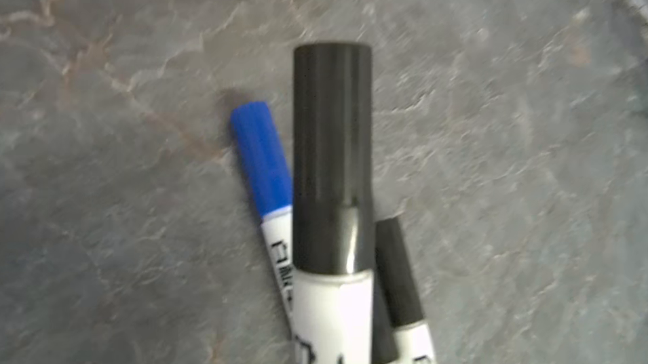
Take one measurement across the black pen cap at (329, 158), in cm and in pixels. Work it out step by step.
True span ~ 1.2 cm
Edges: (293, 158), (370, 158)
Span in pixels = 370 - 293 = 77 px
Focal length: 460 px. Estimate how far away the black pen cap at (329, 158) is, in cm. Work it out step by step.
Depth = focal length * true span / span in pixels = 460 * 1.2 / 77 = 7.2 cm
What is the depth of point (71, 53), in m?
0.14
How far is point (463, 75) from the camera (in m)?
0.22
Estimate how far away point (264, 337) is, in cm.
14.2
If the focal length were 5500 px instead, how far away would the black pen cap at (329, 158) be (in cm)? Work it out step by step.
Depth = focal length * true span / span in pixels = 5500 * 1.2 / 77 = 85.7 cm
